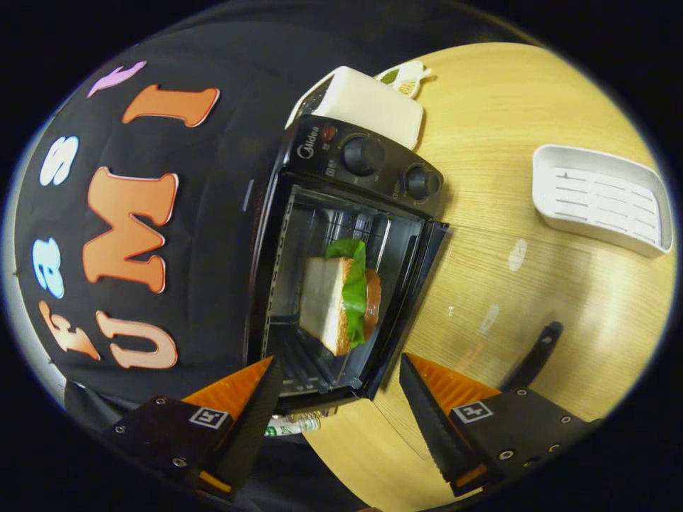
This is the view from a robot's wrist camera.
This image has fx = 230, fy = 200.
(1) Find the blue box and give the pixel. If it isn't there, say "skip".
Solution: skip
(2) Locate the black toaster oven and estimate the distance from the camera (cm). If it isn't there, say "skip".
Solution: (364, 167), 15.4 centimetres
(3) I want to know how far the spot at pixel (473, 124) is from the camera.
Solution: The depth is 21.0 centimetres.
